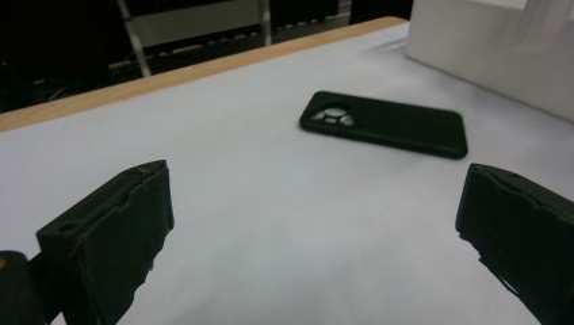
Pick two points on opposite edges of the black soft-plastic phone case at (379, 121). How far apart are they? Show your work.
Real span ≈ 16.1 cm
Opposite edges: (306, 107), (464, 137)
Span in the image = √((464 - 306)² + (137 - 107)²) = 161 px
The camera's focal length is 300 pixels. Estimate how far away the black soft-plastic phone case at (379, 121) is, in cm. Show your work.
Distance from the camera = focal length × real span / span in the image = 300 × 16.1 / 161 = 30.0 cm
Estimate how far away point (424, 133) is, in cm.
28.8
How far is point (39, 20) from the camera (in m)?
1.36
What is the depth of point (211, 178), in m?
0.26
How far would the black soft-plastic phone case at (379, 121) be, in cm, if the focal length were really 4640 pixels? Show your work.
Distance from the camera = focal length × real span / span in the image = 4640 × 16.1 / 161 = 464.0 cm
